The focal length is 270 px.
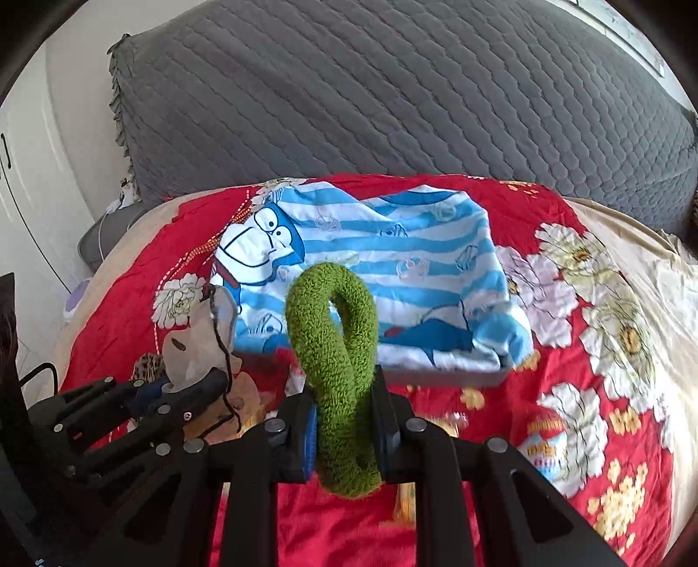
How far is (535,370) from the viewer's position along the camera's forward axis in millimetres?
194

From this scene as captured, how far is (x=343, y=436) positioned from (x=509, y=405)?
172 mm

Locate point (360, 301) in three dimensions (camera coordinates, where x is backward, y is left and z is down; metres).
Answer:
(-0.116, -0.006, -0.001)

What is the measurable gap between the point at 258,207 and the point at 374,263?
0.869 feet

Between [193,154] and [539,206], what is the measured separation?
761 mm

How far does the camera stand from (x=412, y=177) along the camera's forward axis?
450 millimetres

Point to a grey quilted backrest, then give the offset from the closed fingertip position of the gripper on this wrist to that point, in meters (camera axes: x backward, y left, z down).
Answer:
(393, 87), offset (-0.274, -0.092, -0.473)

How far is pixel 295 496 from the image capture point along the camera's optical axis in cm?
16.6

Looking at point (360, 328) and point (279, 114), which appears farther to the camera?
point (279, 114)

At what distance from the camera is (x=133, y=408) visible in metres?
0.10

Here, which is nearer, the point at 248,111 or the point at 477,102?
the point at 477,102

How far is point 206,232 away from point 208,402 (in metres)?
0.36

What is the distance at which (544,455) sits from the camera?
0.408ft

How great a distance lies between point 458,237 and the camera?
303 millimetres

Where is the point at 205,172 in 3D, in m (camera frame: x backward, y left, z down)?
(-0.547, 0.357, -0.334)

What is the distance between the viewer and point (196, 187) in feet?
1.89

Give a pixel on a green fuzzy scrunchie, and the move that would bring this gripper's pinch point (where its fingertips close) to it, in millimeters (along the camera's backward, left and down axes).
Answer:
[334, 345], offset (31, 6, -21)

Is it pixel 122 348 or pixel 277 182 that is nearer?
pixel 122 348

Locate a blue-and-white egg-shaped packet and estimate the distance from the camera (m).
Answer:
(543, 443), 0.129 m

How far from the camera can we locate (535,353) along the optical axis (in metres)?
0.20
